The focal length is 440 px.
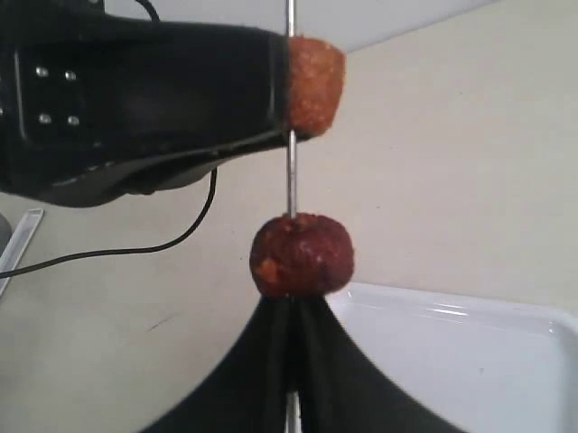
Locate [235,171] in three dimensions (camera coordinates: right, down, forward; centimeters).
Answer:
(-6.7, -3.6, 57.0)

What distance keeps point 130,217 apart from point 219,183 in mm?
233

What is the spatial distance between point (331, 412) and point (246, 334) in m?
0.03

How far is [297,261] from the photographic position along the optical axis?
104 mm

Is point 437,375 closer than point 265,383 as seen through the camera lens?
No

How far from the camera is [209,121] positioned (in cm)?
10.1

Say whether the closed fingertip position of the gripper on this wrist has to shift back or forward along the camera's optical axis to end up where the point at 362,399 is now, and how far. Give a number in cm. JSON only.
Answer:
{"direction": "back", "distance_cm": 5.1}

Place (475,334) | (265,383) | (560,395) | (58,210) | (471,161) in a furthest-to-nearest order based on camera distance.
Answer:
(58,210) > (471,161) > (475,334) > (560,395) > (265,383)

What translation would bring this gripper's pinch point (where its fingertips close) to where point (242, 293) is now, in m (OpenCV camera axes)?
(-0.047, 0.061, 0.328)

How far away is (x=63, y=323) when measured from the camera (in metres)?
0.73

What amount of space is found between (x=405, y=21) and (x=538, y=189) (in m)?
0.25

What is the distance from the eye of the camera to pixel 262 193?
1.659 ft

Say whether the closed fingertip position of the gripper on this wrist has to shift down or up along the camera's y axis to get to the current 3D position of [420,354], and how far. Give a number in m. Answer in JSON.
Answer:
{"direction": "down", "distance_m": 0.068}

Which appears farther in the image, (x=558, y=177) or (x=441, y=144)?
(x=441, y=144)

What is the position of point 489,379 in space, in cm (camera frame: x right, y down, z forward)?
(11.6, 10.4, 25.9)

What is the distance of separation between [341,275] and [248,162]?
456 mm

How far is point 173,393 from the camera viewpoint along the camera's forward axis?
0.45 meters

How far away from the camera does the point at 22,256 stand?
3.550 ft

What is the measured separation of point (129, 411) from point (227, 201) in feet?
0.84

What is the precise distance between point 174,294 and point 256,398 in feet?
1.61

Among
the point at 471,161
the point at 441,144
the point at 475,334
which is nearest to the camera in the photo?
the point at 475,334

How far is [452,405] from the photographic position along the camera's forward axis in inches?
10.47

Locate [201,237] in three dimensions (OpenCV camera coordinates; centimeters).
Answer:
(-10.6, 4.7, 55.2)

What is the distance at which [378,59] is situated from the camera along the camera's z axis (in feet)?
1.55

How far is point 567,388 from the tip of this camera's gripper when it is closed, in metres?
0.19

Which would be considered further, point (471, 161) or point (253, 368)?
point (471, 161)

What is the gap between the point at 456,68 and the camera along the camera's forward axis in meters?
0.39
